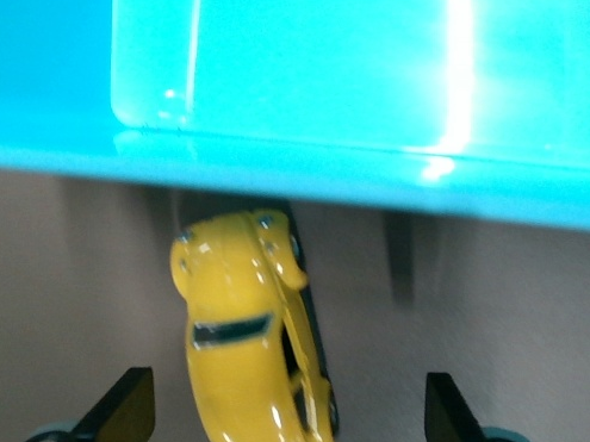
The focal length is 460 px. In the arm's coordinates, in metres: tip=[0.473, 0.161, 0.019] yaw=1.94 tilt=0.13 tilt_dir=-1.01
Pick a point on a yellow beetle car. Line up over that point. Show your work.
Yellow beetle car: pixel (254, 338)
Spot straight below the gripper: (290, 397)
Gap right in the picture ≈ -0.012 m
Gap up in the picture ≈ 0.023 m
Picture right, in the arm's axes = (cos(yaw), sin(yaw)) = (cos(1.94), sin(1.94)) = (-0.361, 0.933)
Picture up, in the arm's axes = (-sin(yaw), cos(yaw)) = (-0.933, -0.361)
Move = gap right × picture right + gap up × picture up = -0.012 × (-0.361, 0.933) + 0.023 × (-0.933, -0.361) = (-0.017, -0.019) m
New position = tip + move = (0.473, 0.161) + (-0.017, -0.019) = (0.456, 0.142) m
Length of the move = √((-0.017)² + (-0.019)²) = 0.025 m
Lined up already (within 0.02 m)? 0.025 ≥ 0.02, so no
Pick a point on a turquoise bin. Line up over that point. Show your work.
Turquoise bin: pixel (411, 169)
Spot straight below the gripper: (290, 397)
Gap right in the picture ≈ 0.043 m
Gap up in the picture ≈ 0.080 m
Picture right, in the arm's axes = (cos(yaw), sin(yaw)) = (cos(1.94), sin(1.94)) = (-0.361, 0.933)
Picture up, in the arm's axes = (-sin(yaw), cos(yaw)) = (-0.933, -0.361)
Move = gap right × picture right + gap up × picture up = 0.043 × (-0.361, 0.933) + 0.080 × (-0.933, -0.361) = (-0.090, 0.011) m
New position = tip + move = (0.473, 0.161) + (-0.090, 0.011) = (0.383, 0.172) m
Length of the move = √((-0.090)² + 0.011²) = 0.091 m
Lined up already (within 0.02 m)? 0.091 ≥ 0.02, so no
